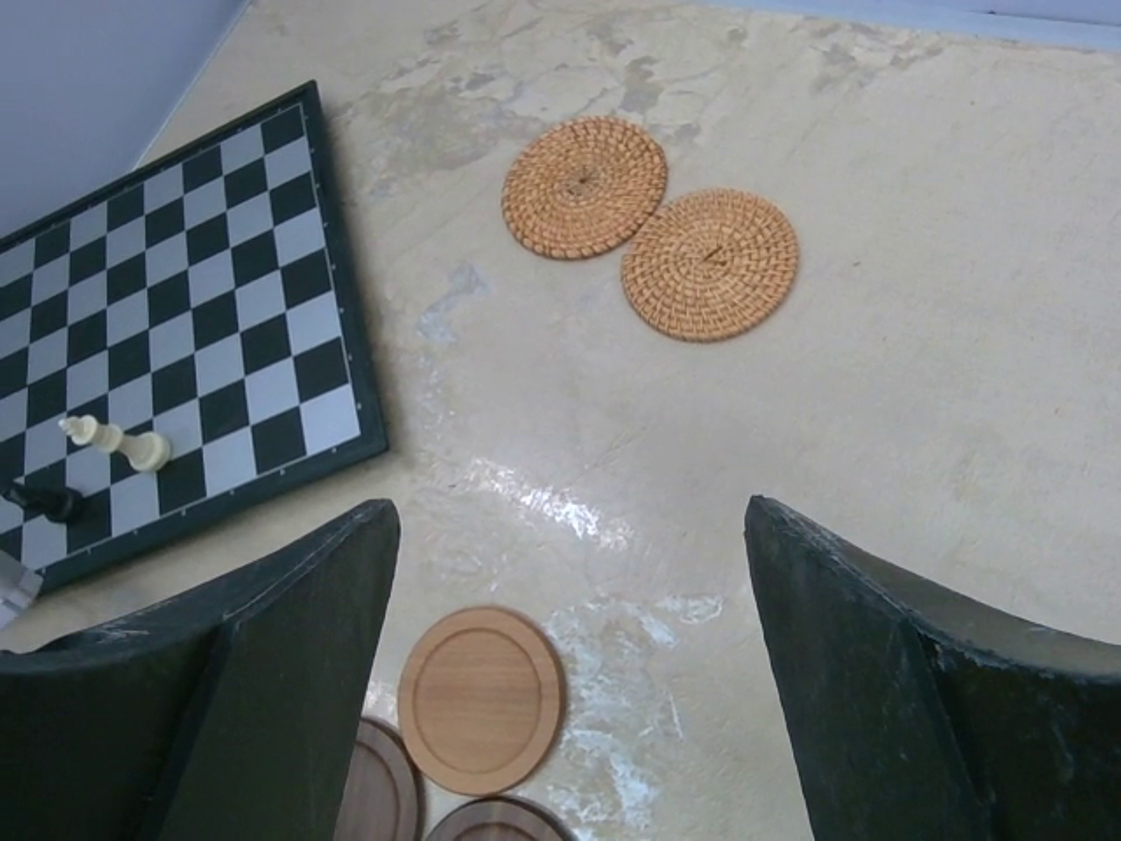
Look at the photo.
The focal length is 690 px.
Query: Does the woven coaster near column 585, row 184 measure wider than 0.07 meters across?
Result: Yep
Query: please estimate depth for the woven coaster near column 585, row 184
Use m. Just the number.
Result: 0.44
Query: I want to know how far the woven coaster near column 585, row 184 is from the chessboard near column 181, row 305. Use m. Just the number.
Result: 0.29
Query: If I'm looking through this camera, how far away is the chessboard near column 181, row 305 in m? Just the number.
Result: 0.47
